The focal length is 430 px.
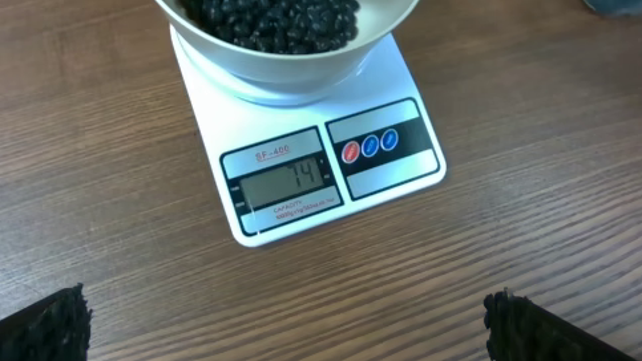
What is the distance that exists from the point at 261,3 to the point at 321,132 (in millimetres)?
90

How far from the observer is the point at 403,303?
0.290 meters

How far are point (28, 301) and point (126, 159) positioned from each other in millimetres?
104

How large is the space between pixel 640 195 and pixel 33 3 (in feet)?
1.568

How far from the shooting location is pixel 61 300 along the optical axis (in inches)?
3.30

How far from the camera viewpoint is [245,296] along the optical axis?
0.903 ft

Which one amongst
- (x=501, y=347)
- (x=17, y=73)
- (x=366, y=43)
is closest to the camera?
(x=501, y=347)

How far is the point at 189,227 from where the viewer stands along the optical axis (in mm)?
280

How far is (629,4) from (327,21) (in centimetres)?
25.7

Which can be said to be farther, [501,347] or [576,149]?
[576,149]

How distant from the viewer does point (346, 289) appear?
0.939 feet

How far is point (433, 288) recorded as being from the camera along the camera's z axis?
0.971 feet

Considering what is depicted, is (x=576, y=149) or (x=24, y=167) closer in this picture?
(x=24, y=167)

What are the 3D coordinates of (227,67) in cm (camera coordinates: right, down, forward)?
(-5.2, -6.3, 23.5)

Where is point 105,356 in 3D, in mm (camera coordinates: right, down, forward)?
(-129, 105, 254)

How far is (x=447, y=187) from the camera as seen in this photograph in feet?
1.034

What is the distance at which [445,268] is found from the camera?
30.0cm

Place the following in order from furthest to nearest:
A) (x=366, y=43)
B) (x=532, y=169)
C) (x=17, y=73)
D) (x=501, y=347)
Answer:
(x=532, y=169)
(x=17, y=73)
(x=366, y=43)
(x=501, y=347)

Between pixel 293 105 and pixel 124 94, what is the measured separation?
12.1cm

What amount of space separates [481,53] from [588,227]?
0.503 feet

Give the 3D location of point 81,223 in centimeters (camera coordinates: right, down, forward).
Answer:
(-15.4, 2.8, 27.0)

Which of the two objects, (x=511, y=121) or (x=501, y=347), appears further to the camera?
(x=511, y=121)

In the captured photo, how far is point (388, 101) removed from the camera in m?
0.299
